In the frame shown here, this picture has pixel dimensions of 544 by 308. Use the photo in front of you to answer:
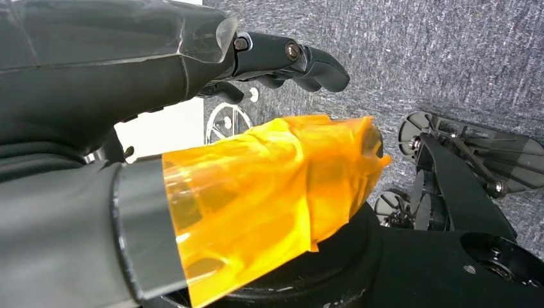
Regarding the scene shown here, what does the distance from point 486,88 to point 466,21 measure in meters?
0.121

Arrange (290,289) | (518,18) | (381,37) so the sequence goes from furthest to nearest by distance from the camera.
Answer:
(381,37) > (518,18) > (290,289)

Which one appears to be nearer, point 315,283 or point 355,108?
point 315,283

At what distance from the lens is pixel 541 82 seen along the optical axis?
1.393 feet

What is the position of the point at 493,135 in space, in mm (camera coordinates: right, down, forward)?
(374, -36, 465)

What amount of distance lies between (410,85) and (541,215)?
314mm

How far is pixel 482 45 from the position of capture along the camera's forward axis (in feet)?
1.536

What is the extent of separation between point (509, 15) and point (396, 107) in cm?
22.9

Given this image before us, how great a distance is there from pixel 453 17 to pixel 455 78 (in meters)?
0.106

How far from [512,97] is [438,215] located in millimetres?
345

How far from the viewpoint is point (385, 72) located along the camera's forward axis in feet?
1.978

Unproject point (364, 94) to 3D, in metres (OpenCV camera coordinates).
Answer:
(0.218, -0.145, 0.654)

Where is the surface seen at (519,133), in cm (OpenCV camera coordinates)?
(40.7, -3.8, 45.1)

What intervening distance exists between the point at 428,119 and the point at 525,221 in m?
0.235

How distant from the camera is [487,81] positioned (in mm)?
471

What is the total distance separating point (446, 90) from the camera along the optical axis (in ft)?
1.710

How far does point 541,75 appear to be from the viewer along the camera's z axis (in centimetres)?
42.3

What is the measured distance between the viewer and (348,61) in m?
0.662

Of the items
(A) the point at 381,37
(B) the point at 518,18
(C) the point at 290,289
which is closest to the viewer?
(C) the point at 290,289

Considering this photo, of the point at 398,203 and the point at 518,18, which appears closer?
the point at 518,18

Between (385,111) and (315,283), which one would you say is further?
(385,111)

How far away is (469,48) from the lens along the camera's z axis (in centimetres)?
48.1

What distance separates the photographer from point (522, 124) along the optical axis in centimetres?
44.8
